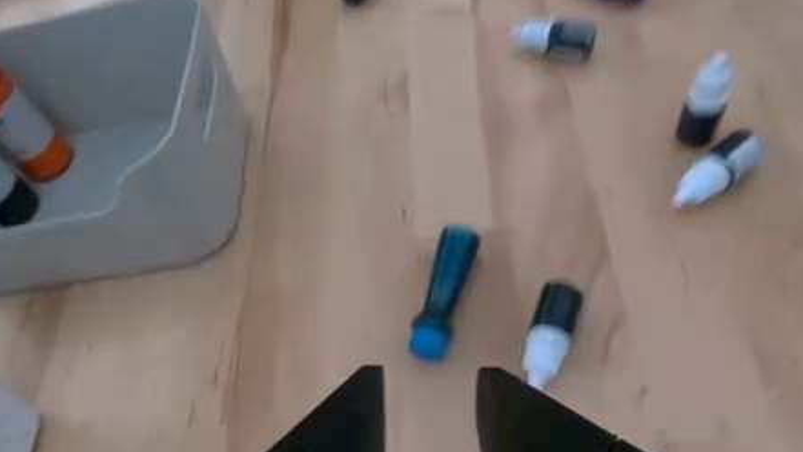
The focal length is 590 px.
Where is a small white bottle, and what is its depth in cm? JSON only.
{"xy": [732, 159], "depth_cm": 27.2}
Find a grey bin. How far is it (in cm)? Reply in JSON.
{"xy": [117, 64], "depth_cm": 36.4}
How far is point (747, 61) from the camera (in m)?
0.321
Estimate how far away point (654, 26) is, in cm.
35.0
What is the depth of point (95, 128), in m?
0.402
